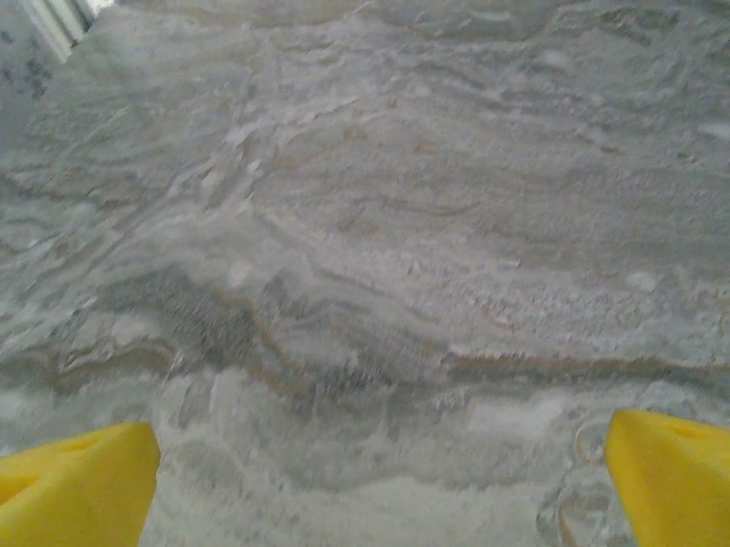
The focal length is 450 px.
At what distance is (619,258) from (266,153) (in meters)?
0.193

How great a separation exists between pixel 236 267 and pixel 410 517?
13.3 centimetres

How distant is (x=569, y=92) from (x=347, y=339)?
20.0 cm

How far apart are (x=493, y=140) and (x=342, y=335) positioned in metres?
0.140

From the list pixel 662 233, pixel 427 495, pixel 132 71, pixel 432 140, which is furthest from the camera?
pixel 132 71

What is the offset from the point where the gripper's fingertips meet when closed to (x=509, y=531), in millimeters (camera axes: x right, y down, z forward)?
(43, 46, 47)

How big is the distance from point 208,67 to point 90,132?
0.093m

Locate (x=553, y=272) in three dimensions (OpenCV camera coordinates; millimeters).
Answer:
(79, -1, 193)

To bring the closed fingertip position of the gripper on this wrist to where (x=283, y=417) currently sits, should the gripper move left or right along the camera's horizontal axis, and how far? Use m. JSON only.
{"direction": "left", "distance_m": 0.034}

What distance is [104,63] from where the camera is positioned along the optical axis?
348 mm

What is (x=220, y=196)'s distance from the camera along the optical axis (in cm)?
24.4

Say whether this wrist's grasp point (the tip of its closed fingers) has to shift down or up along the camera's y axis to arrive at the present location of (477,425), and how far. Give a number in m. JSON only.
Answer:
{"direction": "down", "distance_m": 0.019}

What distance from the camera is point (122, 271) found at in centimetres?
22.1

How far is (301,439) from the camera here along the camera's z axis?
16.4cm

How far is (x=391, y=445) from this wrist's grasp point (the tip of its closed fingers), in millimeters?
72

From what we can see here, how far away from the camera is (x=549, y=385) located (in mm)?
165

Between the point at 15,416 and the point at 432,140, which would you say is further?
the point at 432,140

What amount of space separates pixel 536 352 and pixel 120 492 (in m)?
0.144

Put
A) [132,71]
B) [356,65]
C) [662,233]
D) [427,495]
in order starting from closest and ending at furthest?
[427,495] < [662,233] < [356,65] < [132,71]

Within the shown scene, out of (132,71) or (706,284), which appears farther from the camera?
(132,71)

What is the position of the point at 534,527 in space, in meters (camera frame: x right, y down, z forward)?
(0.052, 0.080, 0.140)

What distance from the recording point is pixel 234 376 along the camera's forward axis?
18.2 centimetres

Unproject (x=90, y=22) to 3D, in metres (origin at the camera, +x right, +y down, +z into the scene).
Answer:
(-0.273, -0.246, 0.432)

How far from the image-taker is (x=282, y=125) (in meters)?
0.275

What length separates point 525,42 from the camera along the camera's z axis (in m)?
0.297

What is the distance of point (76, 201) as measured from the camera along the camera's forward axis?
10.08 inches

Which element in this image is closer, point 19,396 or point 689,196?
point 19,396
